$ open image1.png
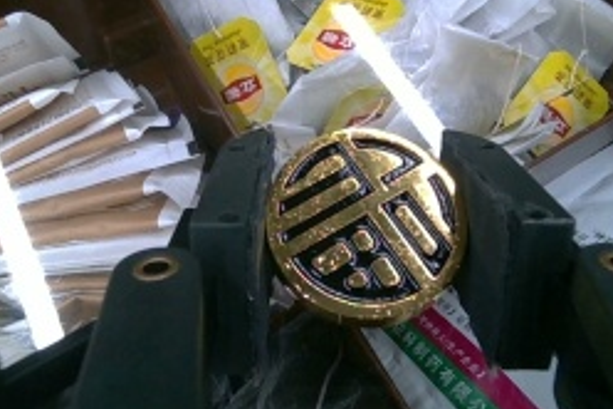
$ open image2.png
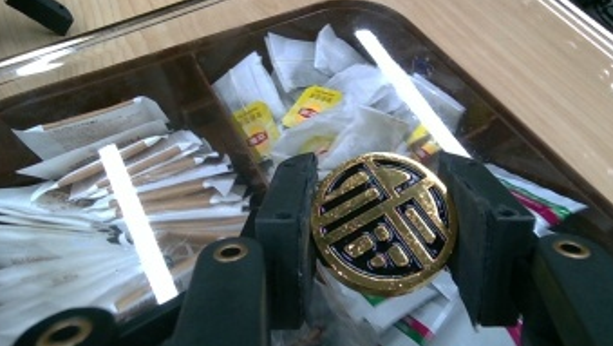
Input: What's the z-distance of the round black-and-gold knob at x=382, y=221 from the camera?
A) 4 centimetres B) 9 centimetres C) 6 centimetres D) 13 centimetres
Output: B
